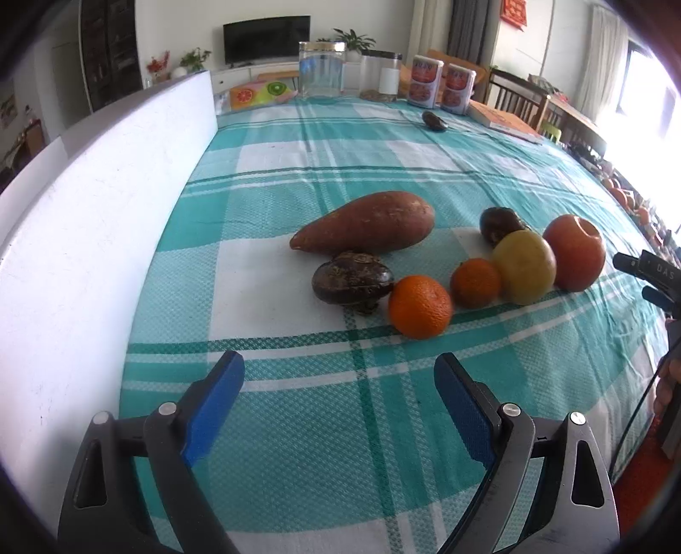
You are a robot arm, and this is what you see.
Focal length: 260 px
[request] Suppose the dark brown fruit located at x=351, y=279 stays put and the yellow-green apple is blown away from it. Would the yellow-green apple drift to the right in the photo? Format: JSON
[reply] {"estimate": "yes"}
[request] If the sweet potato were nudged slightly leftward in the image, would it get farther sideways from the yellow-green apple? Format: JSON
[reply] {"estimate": "yes"}
